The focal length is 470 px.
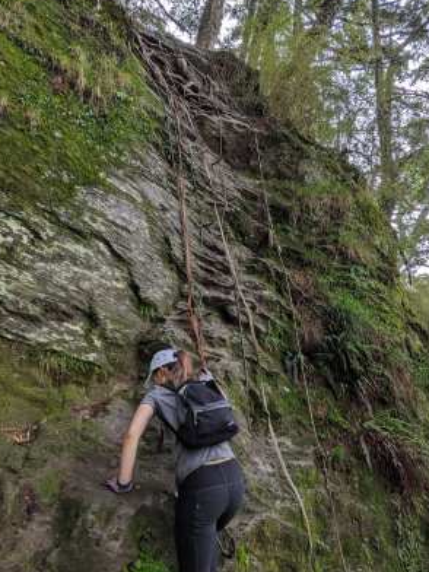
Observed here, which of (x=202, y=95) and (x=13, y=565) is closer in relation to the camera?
(x=13, y=565)

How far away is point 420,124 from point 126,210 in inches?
290

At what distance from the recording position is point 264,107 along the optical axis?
24.4 ft

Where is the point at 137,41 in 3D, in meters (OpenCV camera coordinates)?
(-1.06, -3.40, 6.50)

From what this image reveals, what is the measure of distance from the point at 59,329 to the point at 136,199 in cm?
179

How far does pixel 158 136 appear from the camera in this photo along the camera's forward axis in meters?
5.59

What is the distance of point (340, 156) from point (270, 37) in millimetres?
2218

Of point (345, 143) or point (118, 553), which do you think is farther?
point (345, 143)

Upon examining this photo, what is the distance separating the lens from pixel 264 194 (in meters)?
6.27

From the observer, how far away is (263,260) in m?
5.52

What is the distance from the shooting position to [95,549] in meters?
2.64

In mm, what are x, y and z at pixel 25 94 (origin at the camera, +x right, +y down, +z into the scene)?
(-1641, -1674, 4135)

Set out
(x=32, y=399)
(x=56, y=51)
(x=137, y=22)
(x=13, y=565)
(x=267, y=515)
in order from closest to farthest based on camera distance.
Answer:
(x=13, y=565) < (x=32, y=399) < (x=267, y=515) < (x=56, y=51) < (x=137, y=22)

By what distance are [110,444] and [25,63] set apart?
3.44 meters

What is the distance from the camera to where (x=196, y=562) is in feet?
8.71

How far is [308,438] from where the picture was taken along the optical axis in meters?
4.31

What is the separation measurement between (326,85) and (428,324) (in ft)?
13.6

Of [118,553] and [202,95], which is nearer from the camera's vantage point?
[118,553]

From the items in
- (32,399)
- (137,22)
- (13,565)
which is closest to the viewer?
(13,565)

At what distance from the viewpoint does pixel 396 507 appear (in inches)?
176

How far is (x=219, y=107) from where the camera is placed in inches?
276

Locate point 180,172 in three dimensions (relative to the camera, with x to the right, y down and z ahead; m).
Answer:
(-0.38, -1.27, 5.27)

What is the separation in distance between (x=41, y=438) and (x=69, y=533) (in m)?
0.54
